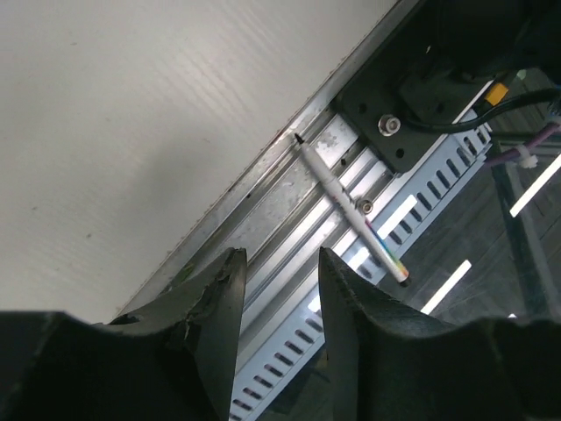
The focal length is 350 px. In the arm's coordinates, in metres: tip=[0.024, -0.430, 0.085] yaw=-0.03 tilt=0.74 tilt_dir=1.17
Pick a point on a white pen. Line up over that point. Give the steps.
White pen: pixel (330, 181)
Where the gripper would land: (247, 221)
Error right in the image ≈ 0.054 m
Error up in the image ≈ 0.024 m
Image right, in the arm's axes = (cos(yaw), sin(yaw)) = (cos(-0.03), sin(-0.03)) = (1.000, -0.030)
Image up, in the arm's axes = (-sin(yaw), cos(yaw)) = (0.030, 1.000)
Move = error right × image right + error up × image up = 0.054 × (1.000, -0.030) + 0.024 × (0.030, 1.000) = (0.055, 0.022) m
New position = tip + move = (0.024, -0.430) + (0.055, 0.022) = (0.079, -0.408) m
Distance to move = √(0.055² + 0.022²) = 0.059 m
Lined up to begin with (within 0.02 m)? 0.059 ≥ 0.02, so no
